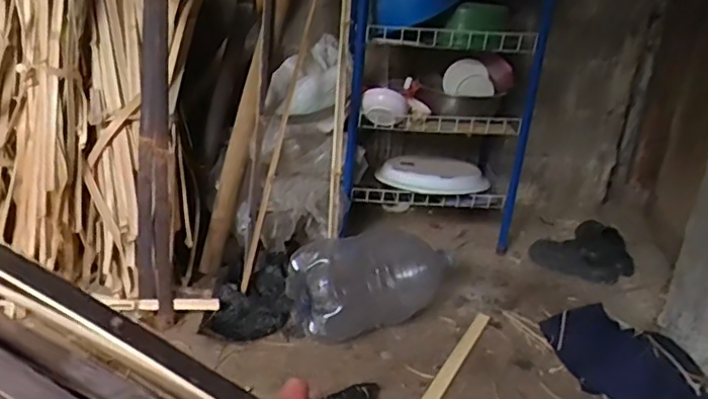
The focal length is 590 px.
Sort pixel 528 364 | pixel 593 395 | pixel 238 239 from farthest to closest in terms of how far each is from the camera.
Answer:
1. pixel 238 239
2. pixel 528 364
3. pixel 593 395

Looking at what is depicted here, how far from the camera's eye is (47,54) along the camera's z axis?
1.440 meters

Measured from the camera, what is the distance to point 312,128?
1752 mm

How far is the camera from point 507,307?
165.5 centimetres

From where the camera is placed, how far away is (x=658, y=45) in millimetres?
1925

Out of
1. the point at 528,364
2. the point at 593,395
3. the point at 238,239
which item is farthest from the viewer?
the point at 238,239

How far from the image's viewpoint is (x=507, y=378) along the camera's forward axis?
137.7 centimetres

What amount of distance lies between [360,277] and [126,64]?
0.827 m

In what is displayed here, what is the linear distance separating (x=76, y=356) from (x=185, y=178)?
1377mm

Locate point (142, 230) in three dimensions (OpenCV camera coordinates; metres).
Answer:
(-0.528, 0.077, 1.479)

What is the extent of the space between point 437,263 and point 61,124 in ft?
3.301

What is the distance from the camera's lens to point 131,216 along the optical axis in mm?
1499

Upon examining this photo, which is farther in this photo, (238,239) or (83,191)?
(238,239)

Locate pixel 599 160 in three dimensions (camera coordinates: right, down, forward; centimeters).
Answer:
(88.9, -14.1, 215.3)

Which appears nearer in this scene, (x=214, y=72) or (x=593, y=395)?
(x=593, y=395)

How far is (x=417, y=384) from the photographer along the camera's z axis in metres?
1.355

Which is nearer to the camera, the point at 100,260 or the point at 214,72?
the point at 100,260

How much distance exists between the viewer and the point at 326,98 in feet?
5.437

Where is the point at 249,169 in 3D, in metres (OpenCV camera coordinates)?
(-0.288, -0.082, 1.635)

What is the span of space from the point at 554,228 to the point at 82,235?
1.523 meters

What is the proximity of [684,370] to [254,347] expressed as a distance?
0.929 metres

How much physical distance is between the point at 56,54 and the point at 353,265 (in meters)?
0.898

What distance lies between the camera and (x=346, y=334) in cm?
145.3
